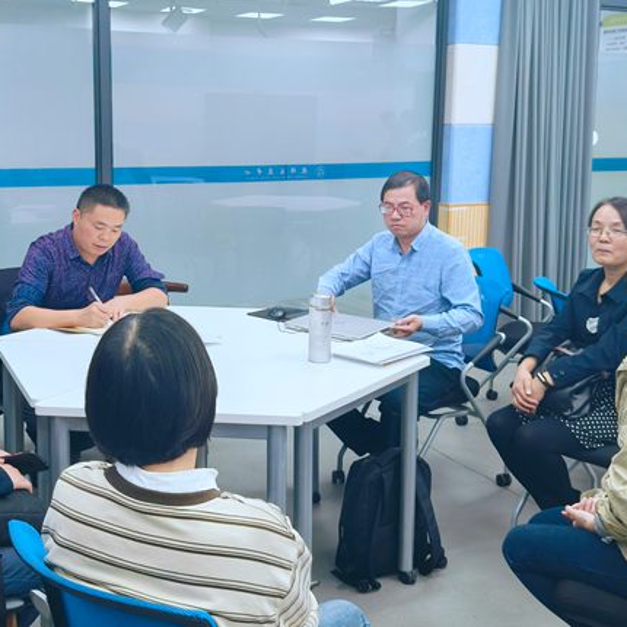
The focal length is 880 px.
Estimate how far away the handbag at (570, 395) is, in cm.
299.2
